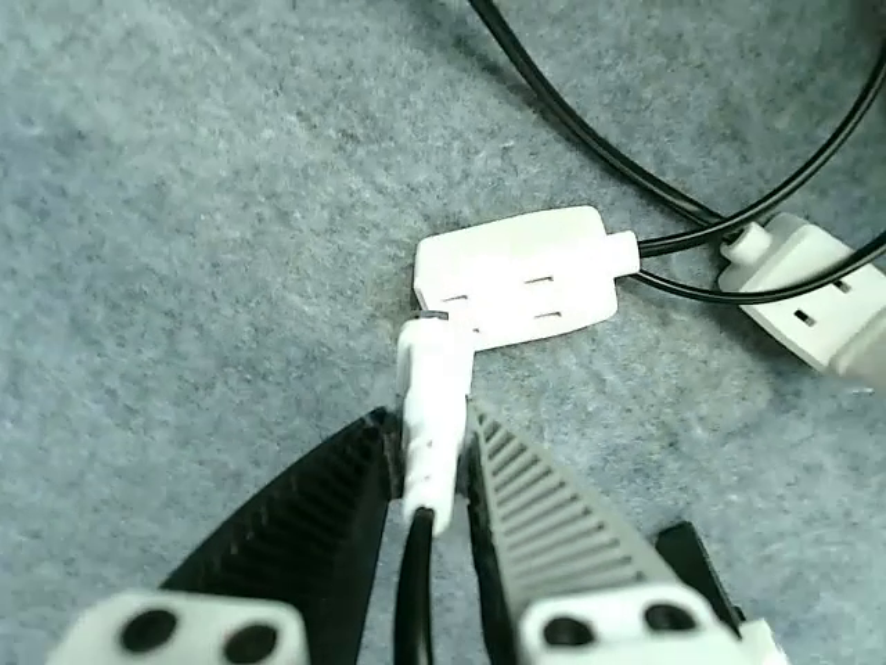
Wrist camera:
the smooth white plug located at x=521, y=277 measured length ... 6.2cm
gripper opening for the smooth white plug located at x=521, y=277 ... 3.6cm
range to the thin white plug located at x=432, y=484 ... 11.3cm
